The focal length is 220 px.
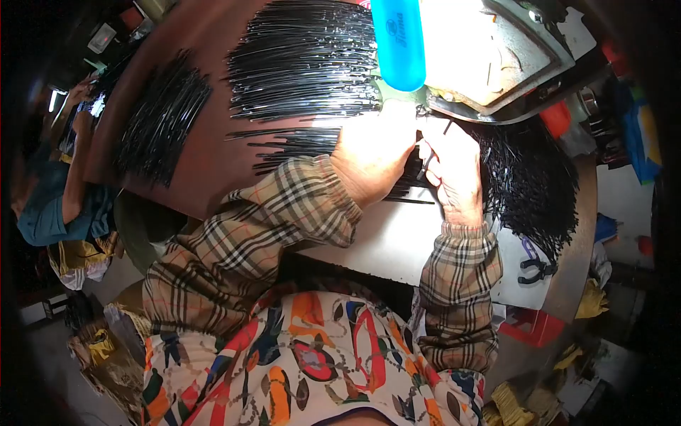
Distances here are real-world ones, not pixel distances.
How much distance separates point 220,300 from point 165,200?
227mm

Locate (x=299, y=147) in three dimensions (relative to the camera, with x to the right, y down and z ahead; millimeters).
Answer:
(-53, -109, 288)

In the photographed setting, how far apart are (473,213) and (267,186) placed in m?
0.218

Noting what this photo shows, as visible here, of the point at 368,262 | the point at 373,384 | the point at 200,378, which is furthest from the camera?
the point at 368,262

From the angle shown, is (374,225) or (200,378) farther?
(374,225)

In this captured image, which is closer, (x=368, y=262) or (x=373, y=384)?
(x=373, y=384)

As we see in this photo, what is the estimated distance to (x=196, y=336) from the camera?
0.147m

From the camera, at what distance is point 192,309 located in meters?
0.151

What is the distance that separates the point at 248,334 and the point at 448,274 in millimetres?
237

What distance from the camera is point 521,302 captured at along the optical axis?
31.9cm

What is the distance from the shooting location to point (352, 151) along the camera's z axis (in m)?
0.190

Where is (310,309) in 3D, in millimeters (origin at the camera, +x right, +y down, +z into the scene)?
(-40, 126, 309)

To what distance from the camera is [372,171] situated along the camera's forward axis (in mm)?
188

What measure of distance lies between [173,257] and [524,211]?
0.507m

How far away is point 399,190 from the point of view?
0.299 meters

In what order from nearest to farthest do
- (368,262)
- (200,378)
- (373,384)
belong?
(200,378), (373,384), (368,262)

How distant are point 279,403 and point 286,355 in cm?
5.9

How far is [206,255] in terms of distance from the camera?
0.183m

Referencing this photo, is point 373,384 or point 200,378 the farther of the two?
point 373,384

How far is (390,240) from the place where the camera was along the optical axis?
11.92 inches

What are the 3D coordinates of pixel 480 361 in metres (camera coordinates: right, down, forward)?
(0.181, 0.173, 0.192)

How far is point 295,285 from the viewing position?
40.5cm

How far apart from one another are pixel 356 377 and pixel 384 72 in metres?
0.268
